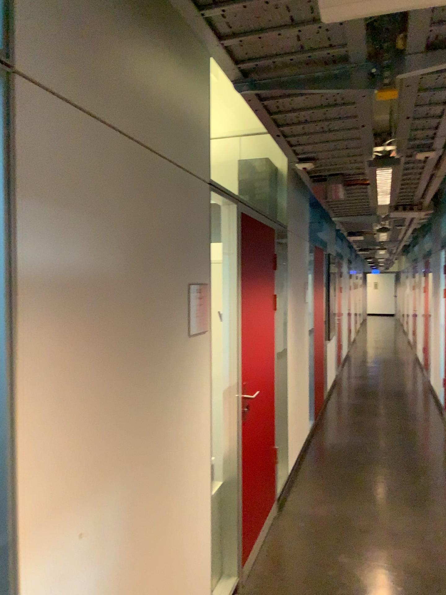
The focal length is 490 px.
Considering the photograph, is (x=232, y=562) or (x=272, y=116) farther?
(x=232, y=562)

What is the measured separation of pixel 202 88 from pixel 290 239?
8.17ft

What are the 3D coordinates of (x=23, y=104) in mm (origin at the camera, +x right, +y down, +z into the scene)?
(-429, -402, 1068)

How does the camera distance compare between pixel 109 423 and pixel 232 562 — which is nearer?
pixel 109 423

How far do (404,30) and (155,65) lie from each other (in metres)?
0.83

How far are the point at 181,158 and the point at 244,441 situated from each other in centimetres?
186

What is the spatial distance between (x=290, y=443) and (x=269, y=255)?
197 cm

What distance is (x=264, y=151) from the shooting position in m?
4.36

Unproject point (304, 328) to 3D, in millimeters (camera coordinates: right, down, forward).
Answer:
(827, 369, 4973)

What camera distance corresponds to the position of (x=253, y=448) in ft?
10.6

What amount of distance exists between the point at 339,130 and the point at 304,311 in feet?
10.2

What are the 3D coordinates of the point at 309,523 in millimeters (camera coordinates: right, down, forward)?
(614, 1637, 3492)

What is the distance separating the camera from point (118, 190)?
1490mm

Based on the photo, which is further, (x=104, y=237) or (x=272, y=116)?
(x=272, y=116)

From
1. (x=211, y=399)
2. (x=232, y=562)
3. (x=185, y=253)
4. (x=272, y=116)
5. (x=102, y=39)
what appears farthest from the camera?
(x=232, y=562)

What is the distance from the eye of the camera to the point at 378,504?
12.4 ft

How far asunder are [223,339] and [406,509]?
219cm

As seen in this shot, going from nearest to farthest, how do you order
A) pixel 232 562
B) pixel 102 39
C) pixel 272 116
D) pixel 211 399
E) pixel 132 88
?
pixel 102 39 → pixel 132 88 → pixel 272 116 → pixel 211 399 → pixel 232 562

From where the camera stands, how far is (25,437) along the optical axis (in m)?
1.08

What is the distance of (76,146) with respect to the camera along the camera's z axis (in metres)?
1.27

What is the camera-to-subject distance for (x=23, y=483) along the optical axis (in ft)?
3.52

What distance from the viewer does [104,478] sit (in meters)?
1.40

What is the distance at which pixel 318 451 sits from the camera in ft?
16.3
